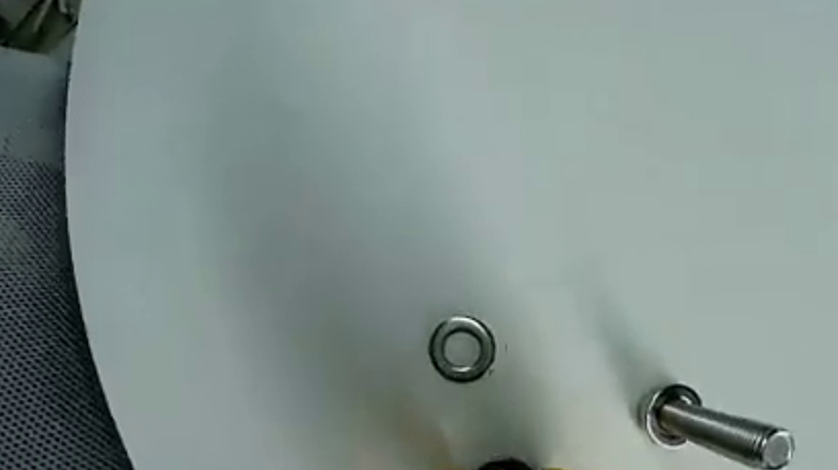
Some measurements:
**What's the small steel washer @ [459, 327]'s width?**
20 mm

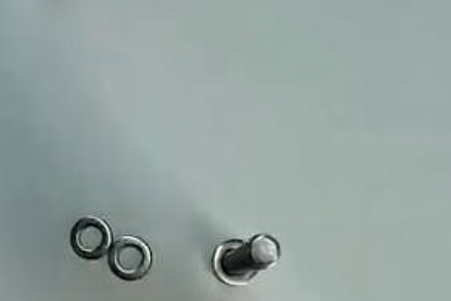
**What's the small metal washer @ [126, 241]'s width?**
20 mm

